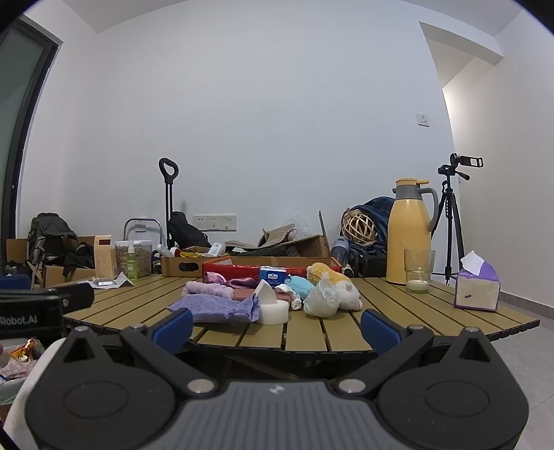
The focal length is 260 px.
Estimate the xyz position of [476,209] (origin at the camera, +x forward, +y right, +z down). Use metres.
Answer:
(1.999, 2.002, -0.411)

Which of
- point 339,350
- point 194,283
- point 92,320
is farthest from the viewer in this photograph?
point 194,283

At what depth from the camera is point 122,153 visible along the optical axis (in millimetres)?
1395

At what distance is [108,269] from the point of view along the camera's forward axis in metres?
0.699

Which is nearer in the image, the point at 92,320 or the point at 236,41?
the point at 92,320

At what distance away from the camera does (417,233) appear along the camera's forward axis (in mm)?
632

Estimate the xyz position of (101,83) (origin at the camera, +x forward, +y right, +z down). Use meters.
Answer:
(1.361, -1.410, -1.336)

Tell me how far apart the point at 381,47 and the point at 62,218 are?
261.8 centimetres

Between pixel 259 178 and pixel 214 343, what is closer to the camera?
pixel 214 343

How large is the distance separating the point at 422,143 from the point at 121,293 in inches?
65.08

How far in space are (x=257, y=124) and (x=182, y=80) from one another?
2.141 feet

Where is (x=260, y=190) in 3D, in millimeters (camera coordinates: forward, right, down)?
(1369, -93, -324)

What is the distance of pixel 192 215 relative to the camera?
4.600 ft

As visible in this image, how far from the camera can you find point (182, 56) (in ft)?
4.369

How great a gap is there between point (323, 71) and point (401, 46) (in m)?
0.684

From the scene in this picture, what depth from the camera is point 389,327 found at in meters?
0.099

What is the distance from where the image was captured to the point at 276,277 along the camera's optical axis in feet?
1.692

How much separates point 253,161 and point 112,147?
102.6 cm

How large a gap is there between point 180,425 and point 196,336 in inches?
12.33

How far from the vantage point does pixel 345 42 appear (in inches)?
49.74

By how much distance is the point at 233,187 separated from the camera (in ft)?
4.520

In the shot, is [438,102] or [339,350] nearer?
[339,350]

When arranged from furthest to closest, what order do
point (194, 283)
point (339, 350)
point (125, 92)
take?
point (125, 92) > point (194, 283) > point (339, 350)
